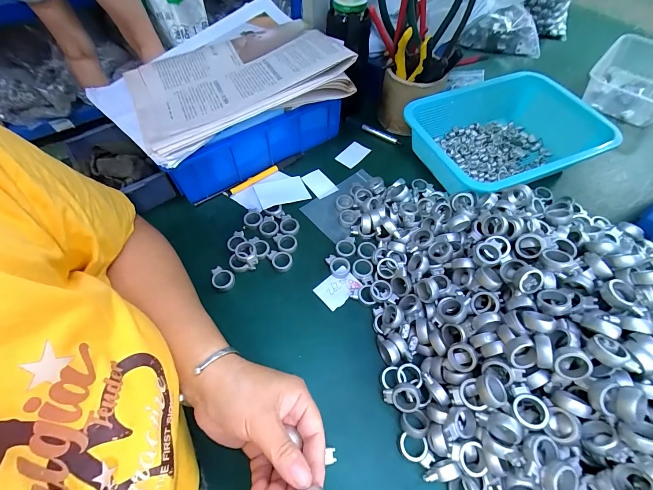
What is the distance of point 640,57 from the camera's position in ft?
2.004

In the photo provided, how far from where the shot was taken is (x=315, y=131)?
576mm

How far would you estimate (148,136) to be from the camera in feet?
1.278

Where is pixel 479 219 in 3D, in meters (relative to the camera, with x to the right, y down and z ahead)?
(0.176, -0.029, 0.356)

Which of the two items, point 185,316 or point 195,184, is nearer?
point 185,316

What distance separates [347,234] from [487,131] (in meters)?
0.311

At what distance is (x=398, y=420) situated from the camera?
0.996 feet

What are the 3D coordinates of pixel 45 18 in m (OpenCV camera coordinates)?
(-1.100, -0.887, 1.207)

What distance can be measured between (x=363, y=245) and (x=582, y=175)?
380 millimetres

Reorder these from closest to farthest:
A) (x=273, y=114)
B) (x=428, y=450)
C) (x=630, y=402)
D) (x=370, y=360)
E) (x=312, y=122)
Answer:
(x=630, y=402)
(x=428, y=450)
(x=370, y=360)
(x=273, y=114)
(x=312, y=122)

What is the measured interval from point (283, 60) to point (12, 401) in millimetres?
463

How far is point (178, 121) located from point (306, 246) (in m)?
0.233

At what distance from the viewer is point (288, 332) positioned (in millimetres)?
356

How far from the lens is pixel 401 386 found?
0.986 ft

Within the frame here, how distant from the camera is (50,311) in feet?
0.545

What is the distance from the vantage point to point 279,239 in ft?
1.358

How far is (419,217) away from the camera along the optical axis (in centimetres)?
40.3

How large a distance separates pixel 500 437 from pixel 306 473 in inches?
6.56

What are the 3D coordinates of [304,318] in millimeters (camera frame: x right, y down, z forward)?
(-26, 86, 363)

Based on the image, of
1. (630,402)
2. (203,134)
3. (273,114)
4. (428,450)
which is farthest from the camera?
(273,114)

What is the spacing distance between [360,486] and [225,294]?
0.792 ft

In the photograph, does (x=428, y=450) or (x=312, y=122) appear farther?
(x=312, y=122)

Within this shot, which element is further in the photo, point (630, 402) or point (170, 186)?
point (170, 186)
